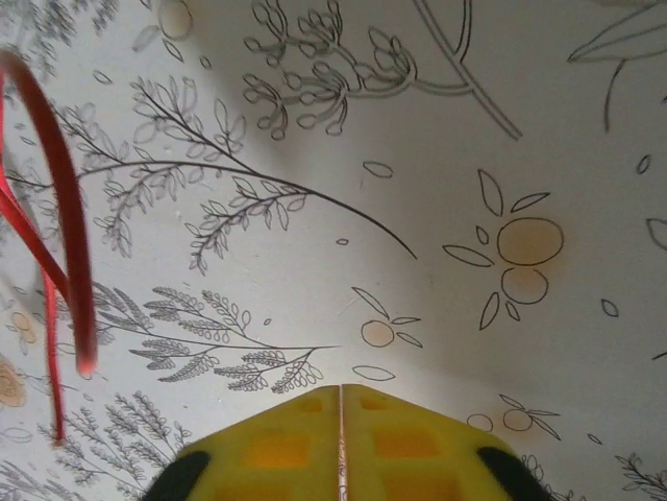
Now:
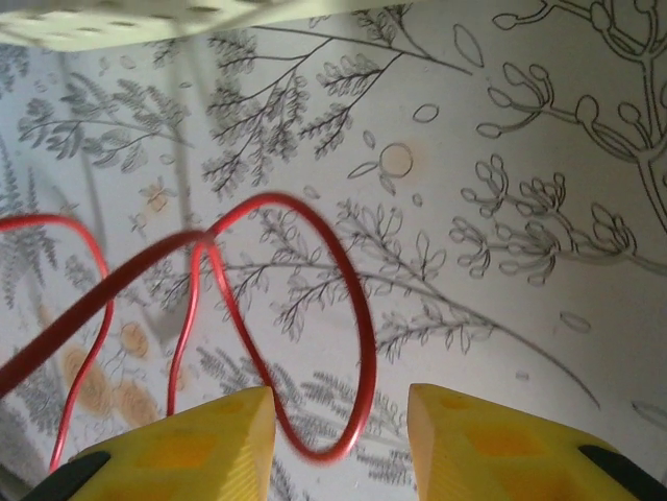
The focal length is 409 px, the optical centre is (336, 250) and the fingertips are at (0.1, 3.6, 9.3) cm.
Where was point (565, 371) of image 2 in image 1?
[379, 226]
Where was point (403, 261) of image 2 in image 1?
[207, 137]
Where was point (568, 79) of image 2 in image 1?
out of view
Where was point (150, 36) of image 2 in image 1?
out of view
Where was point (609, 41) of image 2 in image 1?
out of view
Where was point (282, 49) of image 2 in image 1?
out of view
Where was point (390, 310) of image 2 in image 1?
[207, 197]
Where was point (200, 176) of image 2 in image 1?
out of view
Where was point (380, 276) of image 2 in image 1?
[190, 161]
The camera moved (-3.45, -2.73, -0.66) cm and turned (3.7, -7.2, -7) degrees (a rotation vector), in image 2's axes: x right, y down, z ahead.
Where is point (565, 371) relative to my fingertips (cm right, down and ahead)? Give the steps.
Match in image 1: (379, 226)
Lens distortion: small
With the camera's turn undone = (379, 226) rotated by (-3.7, 7.2, 7) degrees = (433, 261)
Parallax in x = 433 - 565 = -132 px
Pixels from centre = 433 - 336 = 97 px
Depth = (focal length × move right - pixels from centre × move ahead) / parallax = (409 × (-3.45) - 97 × (-0.66)) / (-132) = (-1411.05 - (-64.02)) / (-132) = -1347.03 / (-132) = 10.2 cm
Right of the camera = (x - centre x) × depth / focal length = (565 - 336) × 10.2 / 409 = 5.7 cm
Down from the camera = (y - centre y) × depth / focal length = (371 - 250) × 10.2 / 409 = 3.0 cm
Offset = (right, down, depth) - fingertips = (5.7, 3.0, 10.2) - (0.1, 3.6, 9.3) = (5.6, -0.6, 0.9) cm
Would closing now pinch that exact spot? no
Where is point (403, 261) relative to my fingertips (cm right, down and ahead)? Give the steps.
Match in image 1: (207, 137)
Lens distortion: small
With the camera's turn undone = (207, 137) rotated by (-3.7, 7.2, 7) degrees = (275, 157)
Parallax in x = 275 - 403 = -128 px
Pixels from centre = 275 - 336 = -61 px
Depth = (focal length × move right - pixels from centre × move ahead) / parallax = (409 × (-3.45) - (-61) × (-0.66)) / (-128) = (-1411.05 - 40.26) / (-128) = -1451.31 / (-128) = 11.3 cm
Right of the camera = (x - centre x) × depth / focal length = (403 - 336) × 11.3 / 409 = 1.9 cm
Down from the camera = (y - centre y) × depth / focal length = (261 - 250) × 11.3 / 409 = 0.3 cm
Offset = (right, down, depth) - fingertips = (1.9, 0.3, 11.3) - (0.1, 3.6, 9.3) = (1.8, -3.3, 2.0) cm
Would closing now pinch that exact spot? no
